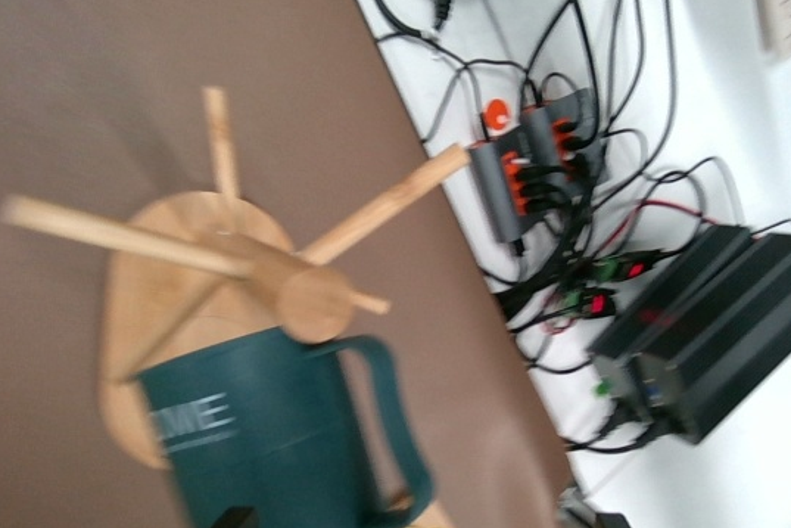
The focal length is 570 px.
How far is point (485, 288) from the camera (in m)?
0.56
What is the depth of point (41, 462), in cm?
40.3
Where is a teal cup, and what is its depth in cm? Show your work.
Pixel: (254, 416)
Opposite edges: (184, 495), (405, 419)
Span in pixels = sqrt((405 - 184)^2 + (495 - 419)^2) = 234 px
Real span ≈ 8.1 cm
Depth = focal length * real span / span in pixels = 570 * 8.1 / 234 = 19.7 cm
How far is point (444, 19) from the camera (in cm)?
48.9
